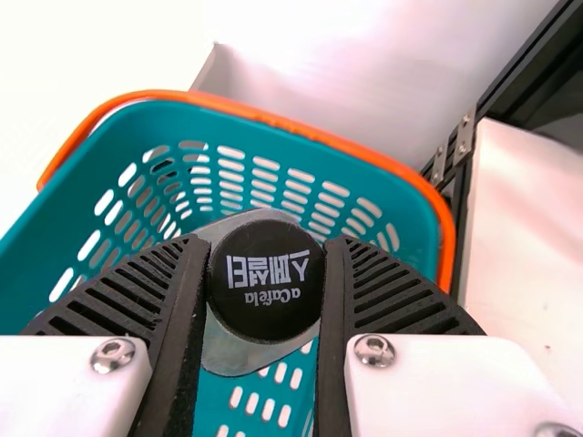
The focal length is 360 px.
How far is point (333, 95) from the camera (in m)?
0.648
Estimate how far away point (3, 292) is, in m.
0.213
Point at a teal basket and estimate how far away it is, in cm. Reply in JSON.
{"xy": [165, 167], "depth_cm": 33.7}
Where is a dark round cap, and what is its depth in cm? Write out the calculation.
Location: (266, 268)
Opposite edges: (265, 219), (265, 341)
Size in the image = 341 - 219 = 122 px
Actual size ≈ 3.8 cm
Depth = focal length * actual size / size in the image = 360 * 3.8 / 122 = 11.2 cm
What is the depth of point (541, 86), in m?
0.332
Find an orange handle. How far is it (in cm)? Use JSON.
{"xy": [201, 99], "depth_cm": 29.2}
